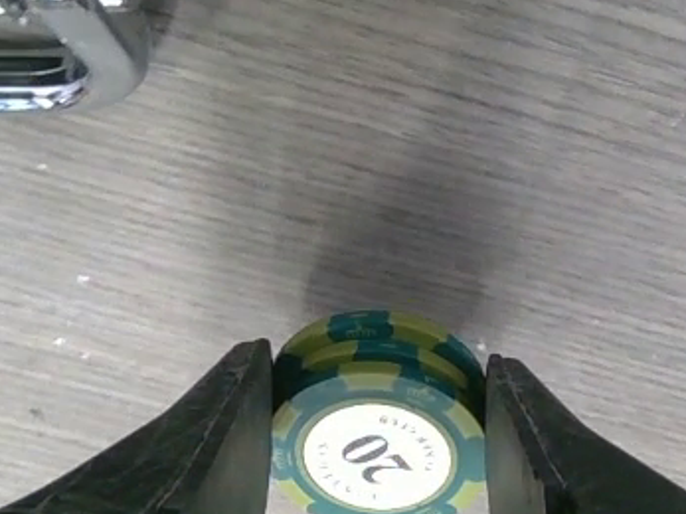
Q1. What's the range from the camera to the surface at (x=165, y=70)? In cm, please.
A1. 14.2 cm or so.

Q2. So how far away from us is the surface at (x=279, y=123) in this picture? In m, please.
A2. It's roughly 0.146 m from the lens.

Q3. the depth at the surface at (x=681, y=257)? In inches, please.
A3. It's 6.0 in away.

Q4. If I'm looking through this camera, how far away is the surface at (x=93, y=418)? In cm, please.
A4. The surface at (x=93, y=418) sits about 18.6 cm away.

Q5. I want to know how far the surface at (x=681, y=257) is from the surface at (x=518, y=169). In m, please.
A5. I get 0.035 m.

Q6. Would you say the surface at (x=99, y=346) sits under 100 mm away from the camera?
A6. no

